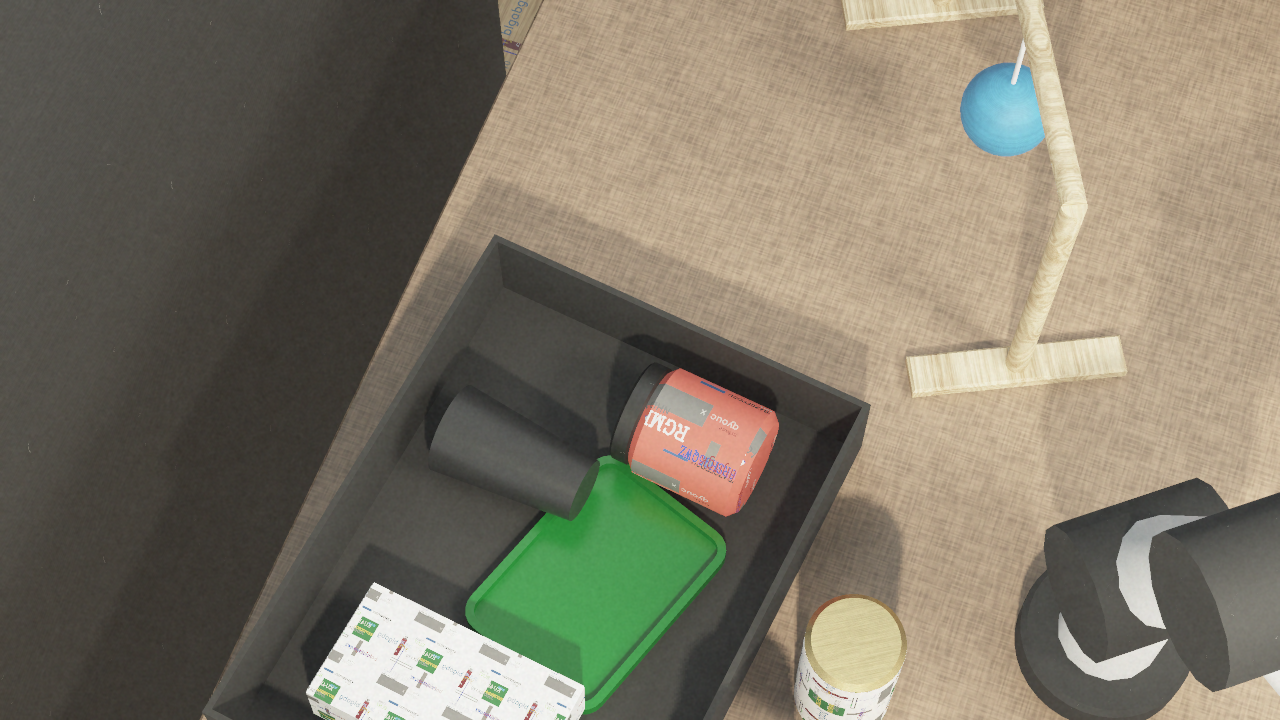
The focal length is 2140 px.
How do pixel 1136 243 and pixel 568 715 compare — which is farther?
pixel 1136 243

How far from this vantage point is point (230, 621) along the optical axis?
225.6 centimetres

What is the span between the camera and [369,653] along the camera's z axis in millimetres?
1439

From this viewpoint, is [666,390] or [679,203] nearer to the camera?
[666,390]

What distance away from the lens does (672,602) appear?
1506mm

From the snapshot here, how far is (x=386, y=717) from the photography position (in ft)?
4.651

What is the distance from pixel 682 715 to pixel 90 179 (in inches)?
23.06

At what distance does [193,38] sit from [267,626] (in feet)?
1.643

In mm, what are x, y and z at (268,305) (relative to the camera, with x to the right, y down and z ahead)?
(-355, -52, 2046)

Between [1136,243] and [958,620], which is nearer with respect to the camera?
[958,620]

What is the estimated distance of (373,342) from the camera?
2.429m

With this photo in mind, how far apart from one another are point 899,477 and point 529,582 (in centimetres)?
27.9

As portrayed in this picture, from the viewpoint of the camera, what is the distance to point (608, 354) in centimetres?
159.2

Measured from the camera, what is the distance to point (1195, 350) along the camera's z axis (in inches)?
62.77

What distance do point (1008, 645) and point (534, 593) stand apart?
0.335 m

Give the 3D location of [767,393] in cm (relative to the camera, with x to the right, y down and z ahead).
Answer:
(9.2, 2.4, 155.1)

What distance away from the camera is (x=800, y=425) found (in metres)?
1.567
